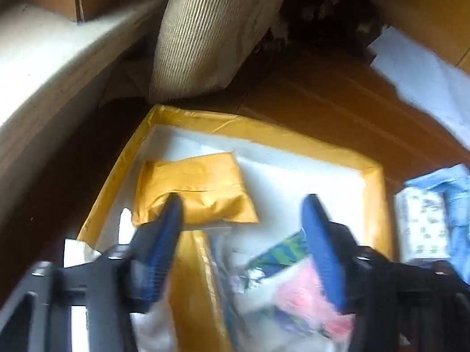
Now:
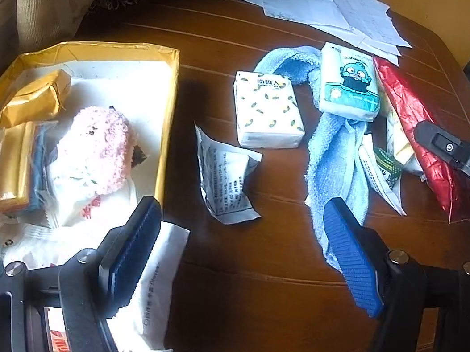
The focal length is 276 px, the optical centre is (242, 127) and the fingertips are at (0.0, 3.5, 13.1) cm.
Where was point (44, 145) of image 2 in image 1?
[222, 263]
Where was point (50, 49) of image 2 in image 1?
[216, 117]
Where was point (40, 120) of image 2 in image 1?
[210, 227]
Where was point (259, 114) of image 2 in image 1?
[426, 239]
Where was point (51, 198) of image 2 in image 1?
[249, 342]
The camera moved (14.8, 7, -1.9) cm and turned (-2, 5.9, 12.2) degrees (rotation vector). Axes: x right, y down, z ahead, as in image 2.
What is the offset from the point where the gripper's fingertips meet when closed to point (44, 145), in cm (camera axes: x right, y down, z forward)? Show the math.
In image 1: (222, 263)
Lens distortion: too large to triangulate
Estimated depth ≈ 18.0 cm
Right of the camera ≈ -16.0 cm
Down from the camera ≈ 1.4 cm
Offset = (right, down, depth) - fingertips = (-16.0, 1.4, 18.0) - (0.0, 3.5, 13.1) = (-16.0, -2.1, 4.9) cm
Between the fingers? no
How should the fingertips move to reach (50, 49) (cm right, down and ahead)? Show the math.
In image 1: (216, 117)
Lens distortion: too large to triangulate
Estimated depth ≈ 21.5 cm
Right of the camera ≈ -18.9 cm
Down from the camera ≈ -7.8 cm
Offset = (right, down, depth) - fingertips = (-18.9, -7.8, 21.5) - (0.0, 3.5, 13.1) = (-18.9, -11.3, 8.4) cm
Between the fingers? no
